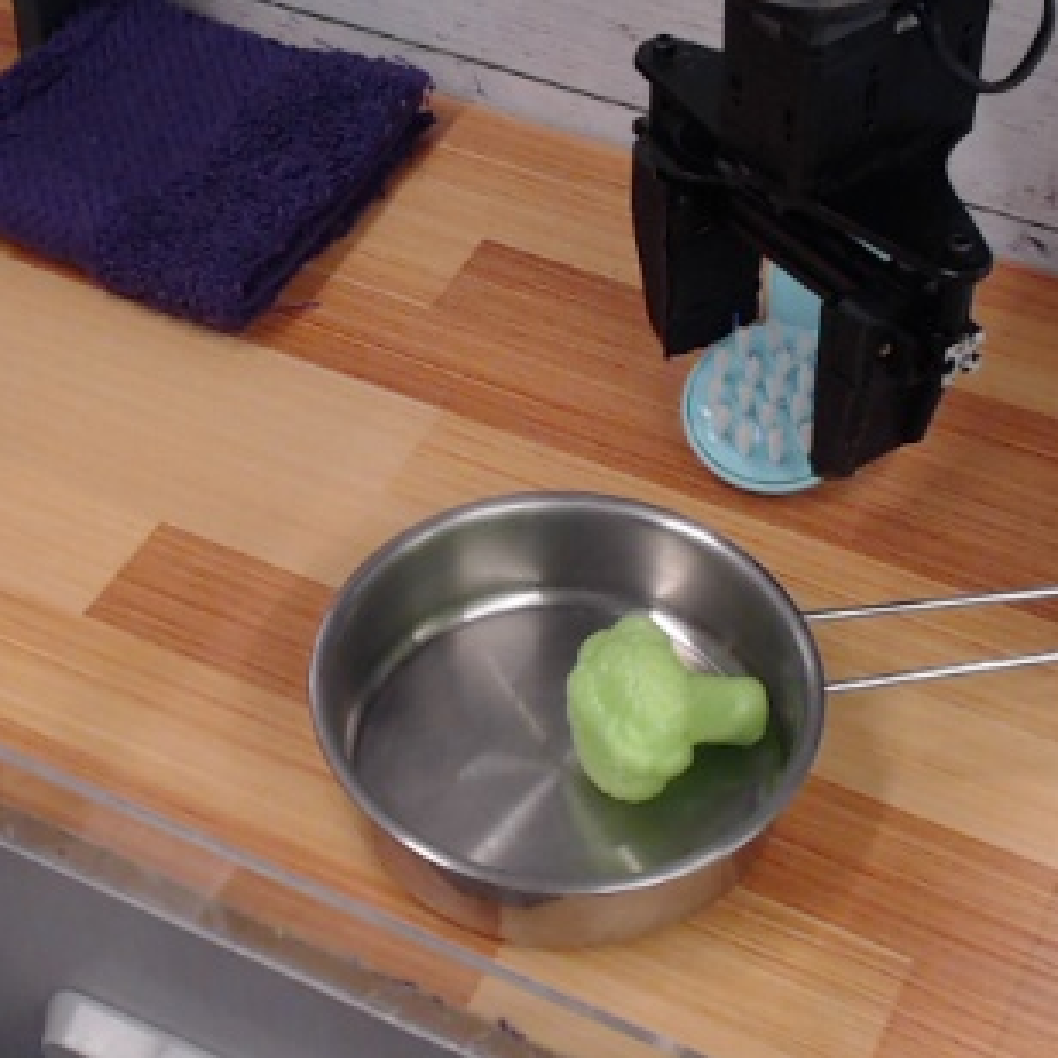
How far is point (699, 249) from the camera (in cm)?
46.2
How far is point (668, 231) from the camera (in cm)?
45.3
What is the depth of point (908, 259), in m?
0.394
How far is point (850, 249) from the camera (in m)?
0.423
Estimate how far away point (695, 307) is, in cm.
47.2
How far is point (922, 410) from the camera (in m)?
0.438
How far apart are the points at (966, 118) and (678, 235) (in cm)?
6.8
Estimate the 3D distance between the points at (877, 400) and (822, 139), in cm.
5.3
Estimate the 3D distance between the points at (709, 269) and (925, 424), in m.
0.062
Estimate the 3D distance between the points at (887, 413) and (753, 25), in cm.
8.8
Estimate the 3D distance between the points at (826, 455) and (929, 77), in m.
0.080
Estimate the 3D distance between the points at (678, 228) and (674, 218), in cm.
0.3
